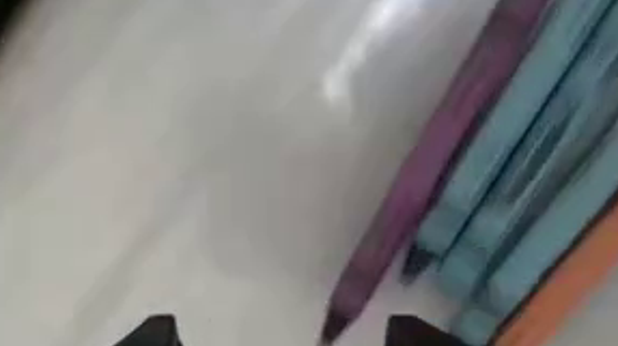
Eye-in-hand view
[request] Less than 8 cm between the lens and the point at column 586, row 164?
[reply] No
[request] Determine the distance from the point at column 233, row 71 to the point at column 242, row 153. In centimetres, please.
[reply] Roughly 1.9 cm
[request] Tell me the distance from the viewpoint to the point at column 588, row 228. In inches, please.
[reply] Roughly 5.8 in
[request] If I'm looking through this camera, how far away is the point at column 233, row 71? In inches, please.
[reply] Roughly 6.3 in
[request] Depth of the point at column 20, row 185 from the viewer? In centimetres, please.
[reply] Roughly 17.1 cm
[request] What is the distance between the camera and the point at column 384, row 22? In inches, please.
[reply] Roughly 6.1 in
